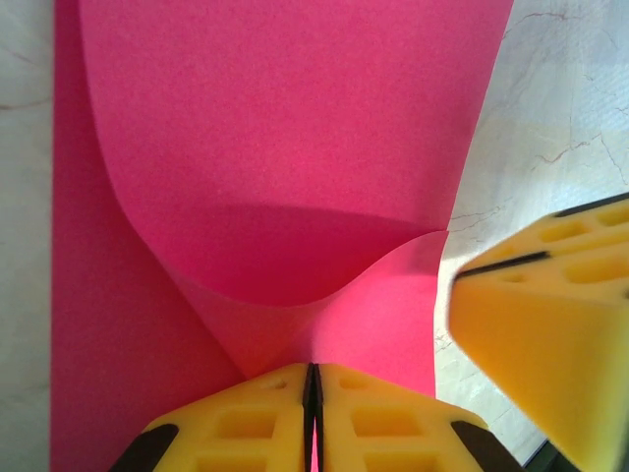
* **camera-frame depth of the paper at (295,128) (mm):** 69
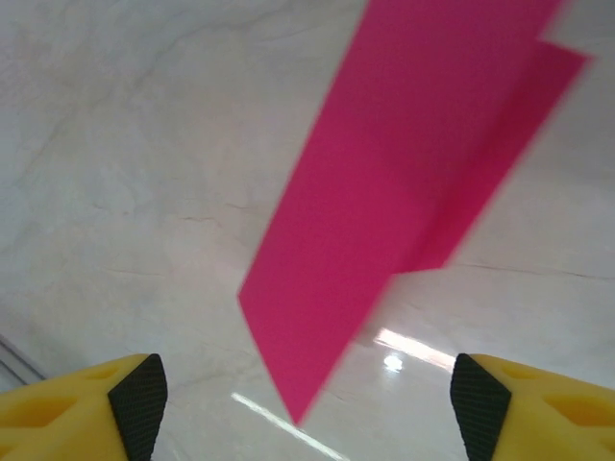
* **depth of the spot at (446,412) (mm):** 189
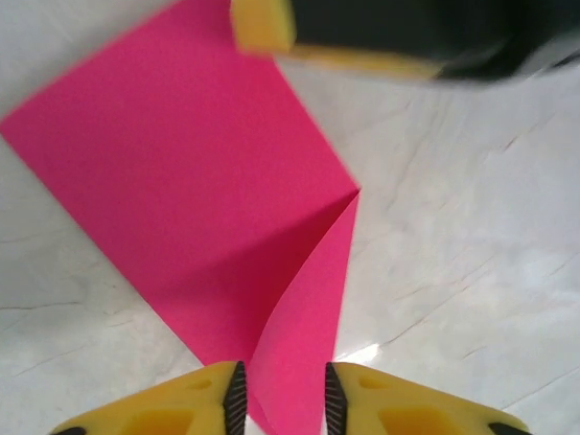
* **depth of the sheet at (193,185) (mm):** 166
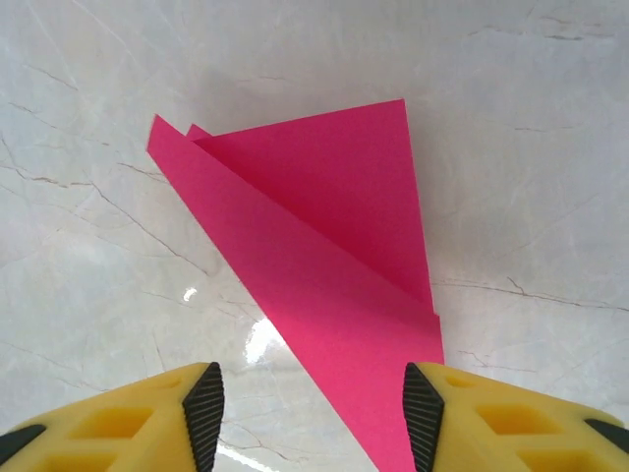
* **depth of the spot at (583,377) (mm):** 131
